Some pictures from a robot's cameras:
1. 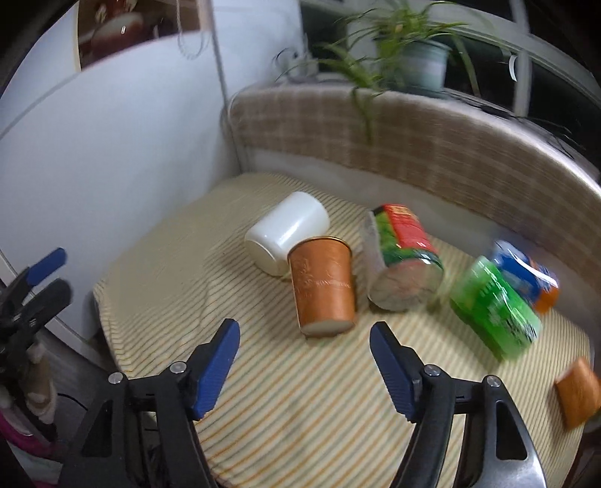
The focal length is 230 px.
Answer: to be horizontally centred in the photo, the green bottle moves left.
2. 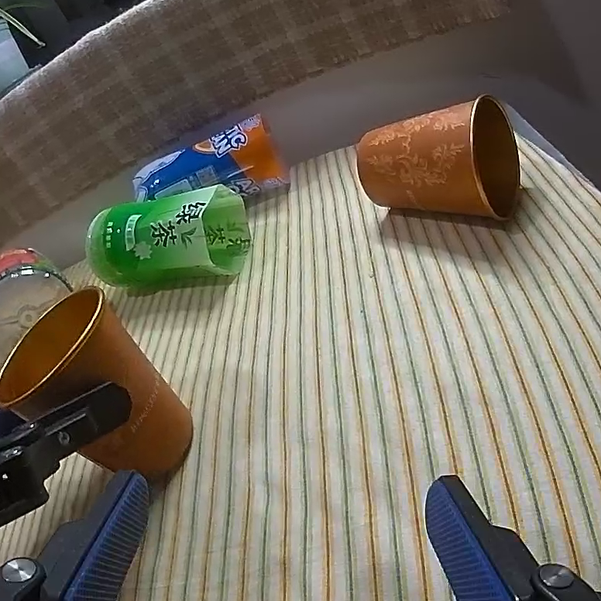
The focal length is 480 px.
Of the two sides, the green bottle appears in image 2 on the left.
